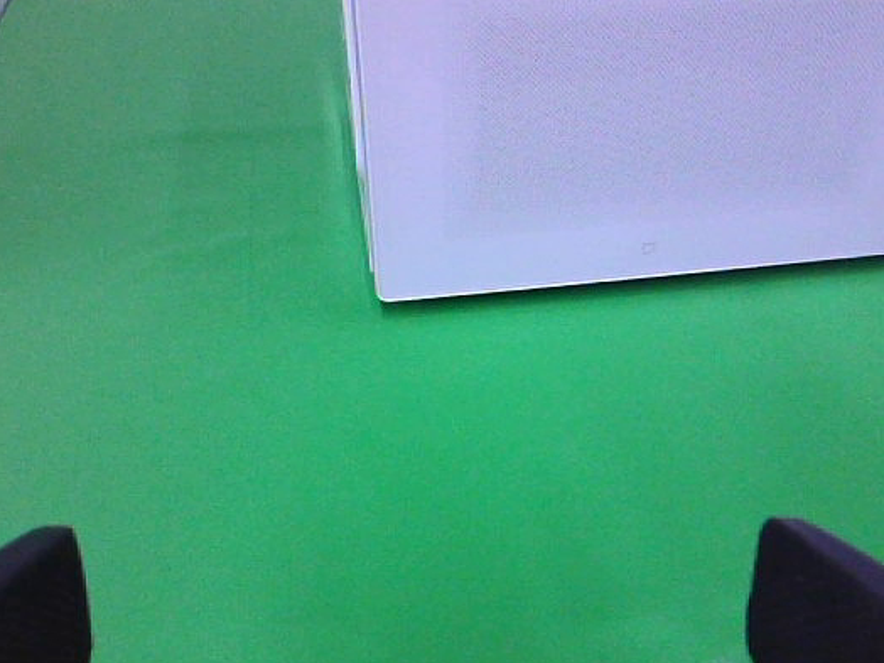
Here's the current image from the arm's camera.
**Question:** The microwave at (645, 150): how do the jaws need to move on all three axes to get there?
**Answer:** Right by 0.136 meters; up by 0.017 meters; forward by 0.397 meters

